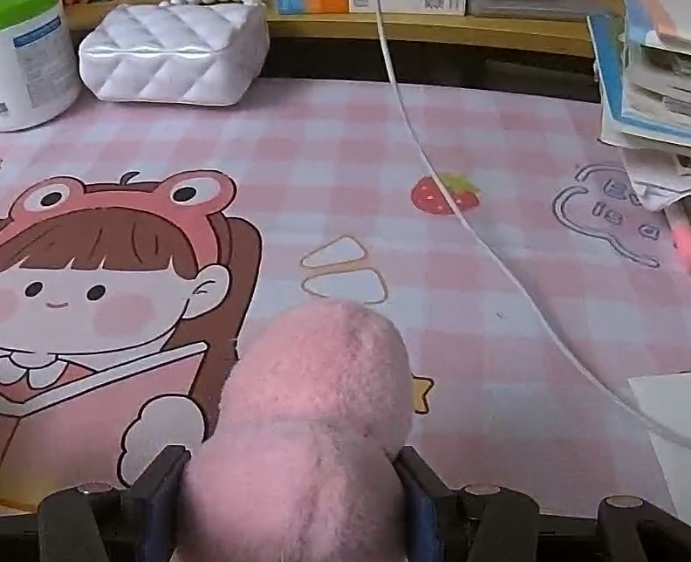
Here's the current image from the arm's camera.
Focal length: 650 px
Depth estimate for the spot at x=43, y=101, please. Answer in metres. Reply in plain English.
Looking through the camera, the spot at x=43, y=101 is about 0.423 m away.
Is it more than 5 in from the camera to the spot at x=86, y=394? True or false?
true
